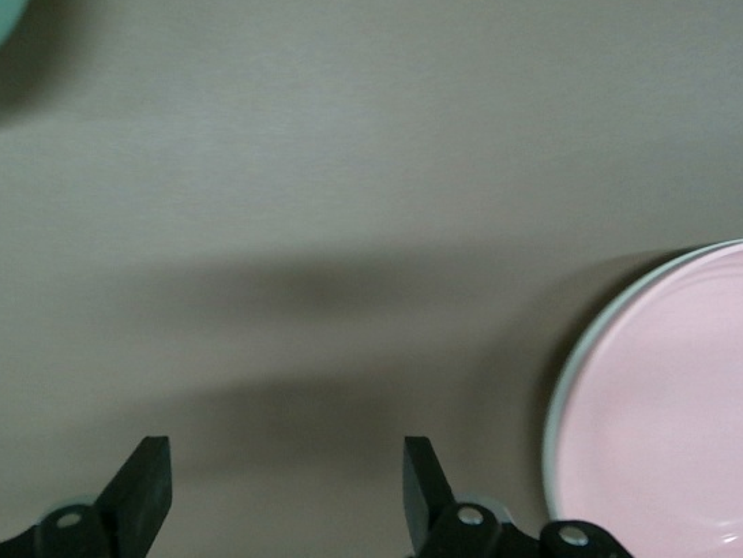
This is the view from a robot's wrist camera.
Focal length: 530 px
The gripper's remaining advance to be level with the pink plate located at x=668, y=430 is 10 centimeters.
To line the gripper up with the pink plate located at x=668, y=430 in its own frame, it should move 19 centimeters right and 3 centimeters down.
